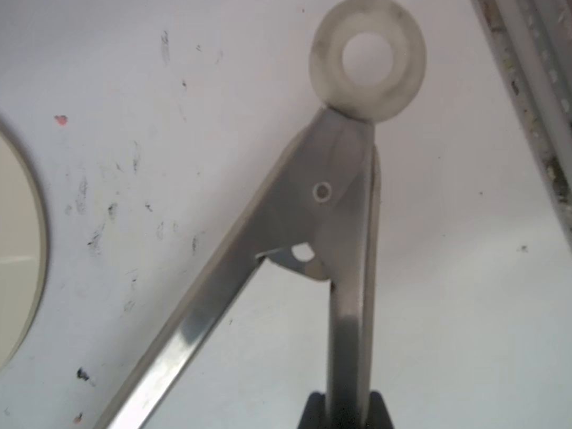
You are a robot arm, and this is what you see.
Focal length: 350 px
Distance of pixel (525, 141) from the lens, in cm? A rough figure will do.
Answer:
14 cm
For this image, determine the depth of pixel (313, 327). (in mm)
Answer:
156 mm
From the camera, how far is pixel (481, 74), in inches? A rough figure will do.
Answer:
6 in
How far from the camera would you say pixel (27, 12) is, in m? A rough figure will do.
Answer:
0.18 m
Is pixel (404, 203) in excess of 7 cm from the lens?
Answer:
yep
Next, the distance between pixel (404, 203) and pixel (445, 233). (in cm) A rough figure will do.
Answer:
2 cm
